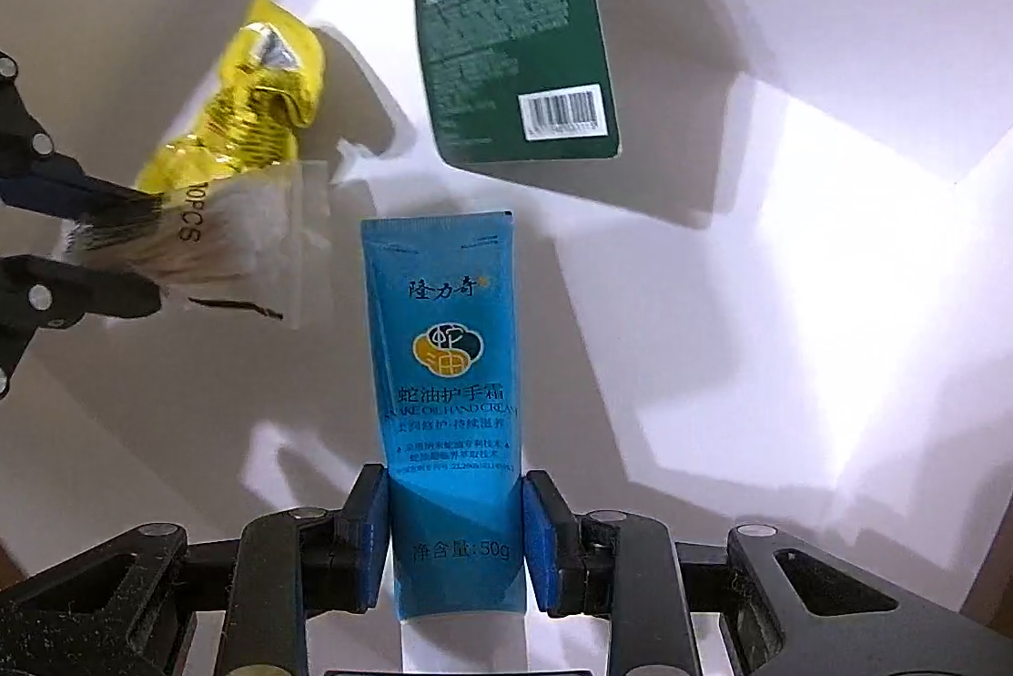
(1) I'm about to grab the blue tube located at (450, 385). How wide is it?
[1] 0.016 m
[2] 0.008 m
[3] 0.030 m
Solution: 3
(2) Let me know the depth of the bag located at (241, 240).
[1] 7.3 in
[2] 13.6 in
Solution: 1
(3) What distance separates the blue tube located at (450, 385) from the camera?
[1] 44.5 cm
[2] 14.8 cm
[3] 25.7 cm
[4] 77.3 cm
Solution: 2
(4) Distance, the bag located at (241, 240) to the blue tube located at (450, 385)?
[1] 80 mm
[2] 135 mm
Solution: 1
